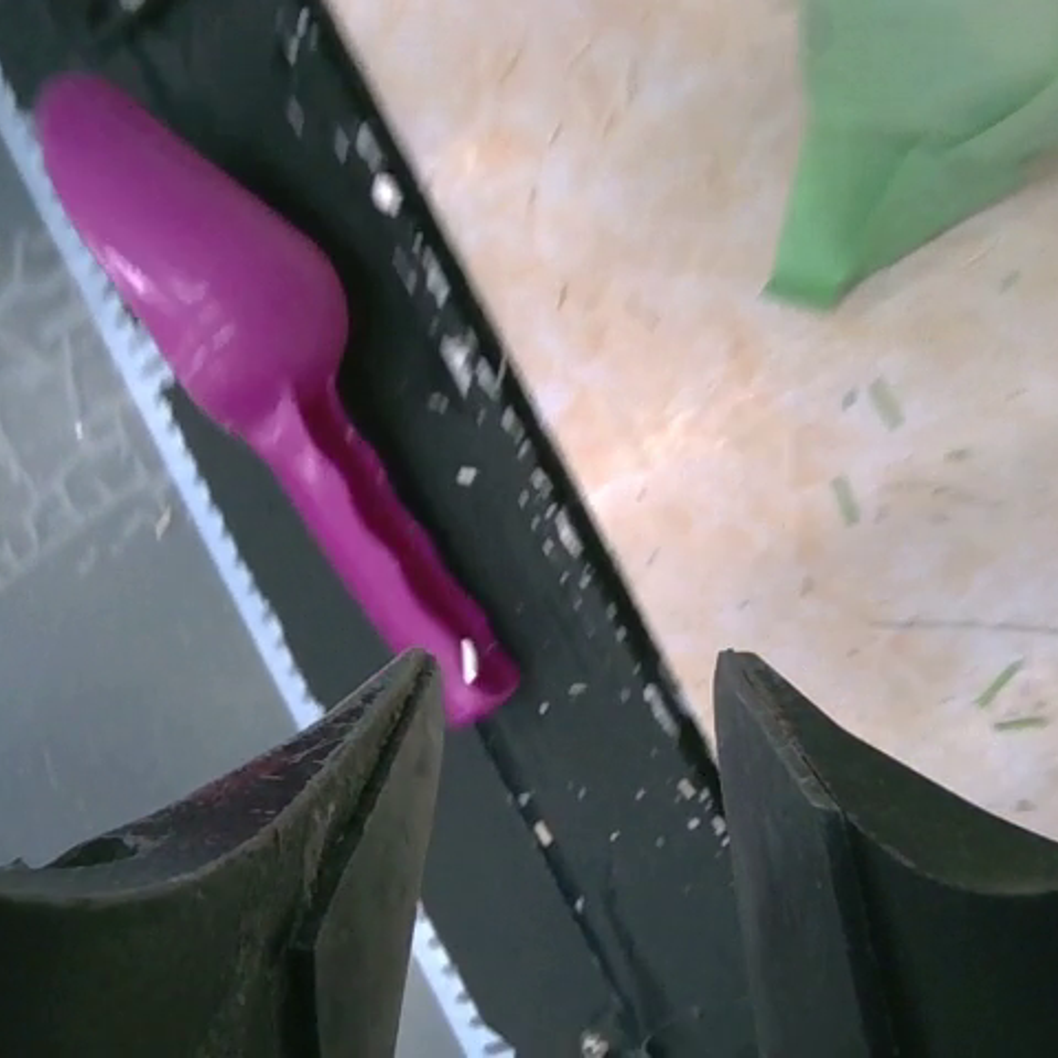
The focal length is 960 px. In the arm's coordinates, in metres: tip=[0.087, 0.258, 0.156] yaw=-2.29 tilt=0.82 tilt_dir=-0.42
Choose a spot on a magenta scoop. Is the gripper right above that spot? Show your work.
Magenta scoop: pixel (228, 285)
Spot straight below the gripper: (737, 558)
Gap right in the picture ~ -0.142 m
Gap up in the picture ~ 0.080 m
Picture right, in the arm's axes = (cos(yaw), sin(yaw)) = (cos(-2.29), sin(-2.29)) = (-0.659, -0.752)
Picture up, in the arm's axes = (-sin(yaw), cos(yaw)) = (0.752, -0.659)
Move = gap right * picture right + gap up * picture up = -0.142 * (-0.659, -0.752) + 0.080 * (0.752, -0.659) = (0.154, 0.054) m
New position = tip + move = (0.087, 0.258) + (0.154, 0.054) = (0.241, 0.312) m
Length of the move = sqrt(0.154**2 + 0.054**2) = 0.163 m
Lined up (within 0.02 m)? 0.163 >= 0.02, so no
